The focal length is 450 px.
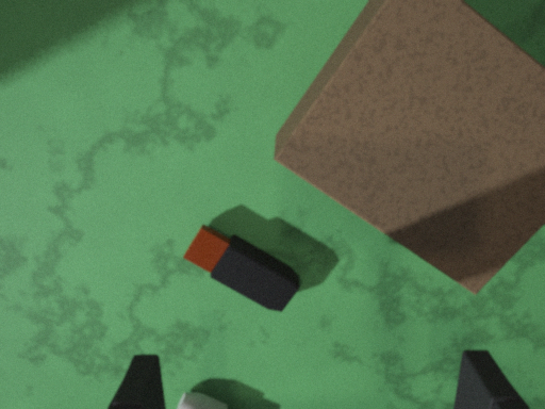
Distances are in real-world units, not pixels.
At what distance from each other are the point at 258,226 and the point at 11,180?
106 mm

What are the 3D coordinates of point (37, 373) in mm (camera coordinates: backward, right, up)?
(-222, -117, -84)

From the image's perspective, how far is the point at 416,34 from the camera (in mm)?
127

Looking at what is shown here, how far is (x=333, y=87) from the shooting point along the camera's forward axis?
0.434 feet

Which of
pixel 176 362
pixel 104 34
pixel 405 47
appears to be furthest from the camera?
pixel 176 362

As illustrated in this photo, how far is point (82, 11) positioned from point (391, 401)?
0.724 feet

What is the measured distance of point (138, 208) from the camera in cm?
19.1

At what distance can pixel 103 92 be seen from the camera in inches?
6.89

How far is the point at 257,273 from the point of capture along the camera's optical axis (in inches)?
7.30

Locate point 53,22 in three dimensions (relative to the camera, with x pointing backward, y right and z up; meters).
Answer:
(-0.167, -0.081, 0.068)

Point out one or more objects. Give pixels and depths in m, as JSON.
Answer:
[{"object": "plug", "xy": [244, 268], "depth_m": 0.185}, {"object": "box", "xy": [428, 134], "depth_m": 0.136}]

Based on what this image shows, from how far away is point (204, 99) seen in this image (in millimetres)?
175

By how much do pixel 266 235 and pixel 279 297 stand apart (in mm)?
27

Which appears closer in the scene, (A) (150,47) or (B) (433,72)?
(B) (433,72)

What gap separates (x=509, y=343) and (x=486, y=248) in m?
0.089

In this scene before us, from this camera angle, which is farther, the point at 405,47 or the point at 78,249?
the point at 78,249

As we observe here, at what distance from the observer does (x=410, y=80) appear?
13.1 cm

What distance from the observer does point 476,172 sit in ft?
0.460
